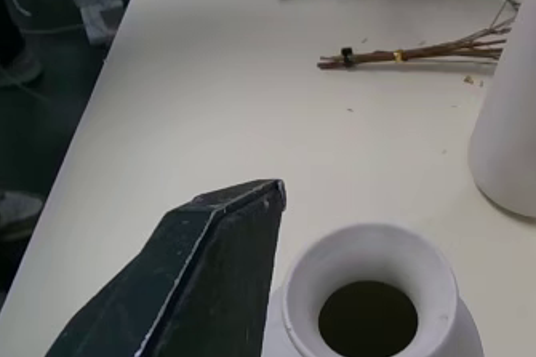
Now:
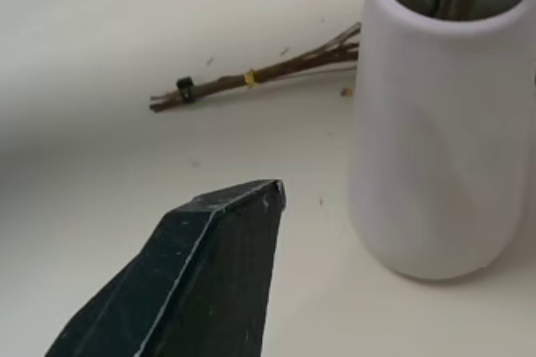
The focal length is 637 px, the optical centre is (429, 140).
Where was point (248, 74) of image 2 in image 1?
[397, 52]
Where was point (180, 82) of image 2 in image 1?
[343, 50]
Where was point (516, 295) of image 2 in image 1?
out of view
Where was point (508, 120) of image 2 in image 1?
out of view
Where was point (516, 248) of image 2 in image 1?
out of view
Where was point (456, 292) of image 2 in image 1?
out of view
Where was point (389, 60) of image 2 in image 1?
out of view
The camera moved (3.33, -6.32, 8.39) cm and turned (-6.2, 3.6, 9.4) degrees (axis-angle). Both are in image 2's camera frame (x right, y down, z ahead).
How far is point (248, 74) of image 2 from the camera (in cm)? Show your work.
Match in image 1: (397, 52)
Lens distortion: small
With the camera's turn undone = (397, 52) rotated by (6.2, -3.6, -9.4) degrees = (336, -10)
Shift in x = 336 - 248 = 88 px
Pixels from centre = 336 - 429 = -93 px
Depth = (focal length × move right - pixels from centre × move ahead) / shift = (637 × 3.33 - (-93) × 8.39) / 88 = (2121.21 - (-780.27)) / 88 = 2901.48 / 88 = 33.0 cm
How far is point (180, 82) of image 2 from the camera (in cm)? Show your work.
Match in image 1: (343, 50)
Lens distortion: small
With the camera's turn undone = (343, 50) rotated by (6.2, -3.6, -9.4) degrees = (280, -4)
Shift in x = 280 - 180 = 100 px
Pixels from centre = 280 - 429 = -149 px
Depth = (focal length × move right - pixels from centre × move ahead) / shift = (637 × 3.33 - (-149) × 8.39) / 100 = (2121.21 - (-1250.11)) / 100 = 3371.32 / 100 = 33.7 cm
